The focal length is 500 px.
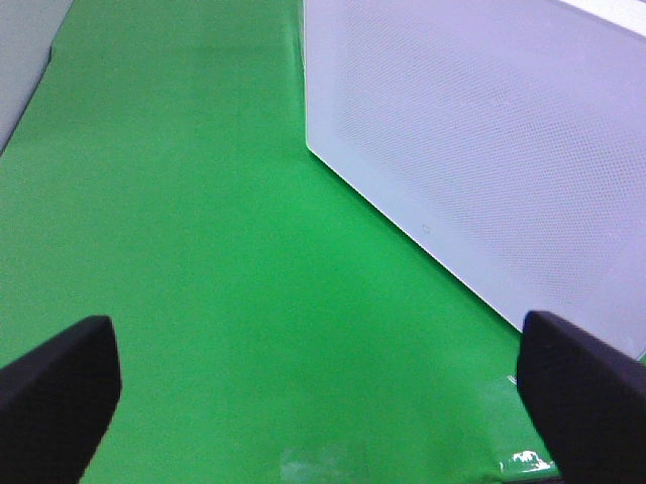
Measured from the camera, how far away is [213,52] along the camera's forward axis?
2.339 feet

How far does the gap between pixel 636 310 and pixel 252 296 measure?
27.8 cm

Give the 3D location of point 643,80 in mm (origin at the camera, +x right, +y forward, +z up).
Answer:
(149, 233, 65)

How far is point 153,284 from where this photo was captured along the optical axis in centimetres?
43.8

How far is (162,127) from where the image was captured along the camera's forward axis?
59.4 cm

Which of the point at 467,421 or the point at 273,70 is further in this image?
the point at 273,70

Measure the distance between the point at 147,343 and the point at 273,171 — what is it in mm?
223

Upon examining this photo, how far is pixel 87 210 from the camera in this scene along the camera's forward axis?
502 millimetres

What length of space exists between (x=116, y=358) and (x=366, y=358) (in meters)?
0.291

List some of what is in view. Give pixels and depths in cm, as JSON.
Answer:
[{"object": "green tabletop", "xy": [182, 203], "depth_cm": 50.7}]

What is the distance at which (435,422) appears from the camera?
35.5cm

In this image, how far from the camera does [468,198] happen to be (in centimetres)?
37.2

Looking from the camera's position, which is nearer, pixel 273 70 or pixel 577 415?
pixel 577 415

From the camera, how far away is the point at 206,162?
54.9 cm

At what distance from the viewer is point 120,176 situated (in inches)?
21.07

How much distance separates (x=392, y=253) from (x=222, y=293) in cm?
15.7

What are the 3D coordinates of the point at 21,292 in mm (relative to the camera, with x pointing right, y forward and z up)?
(-258, 433, -63)

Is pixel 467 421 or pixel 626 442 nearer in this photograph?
pixel 626 442
